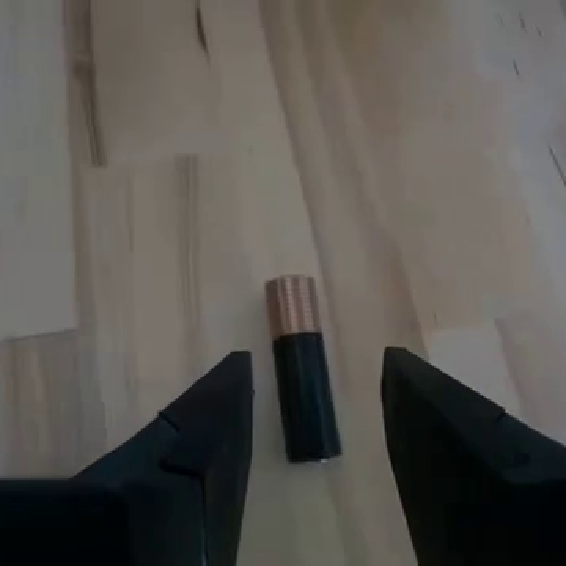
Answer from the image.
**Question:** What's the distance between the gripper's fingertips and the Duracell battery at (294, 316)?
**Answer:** It measures 3.3 cm.

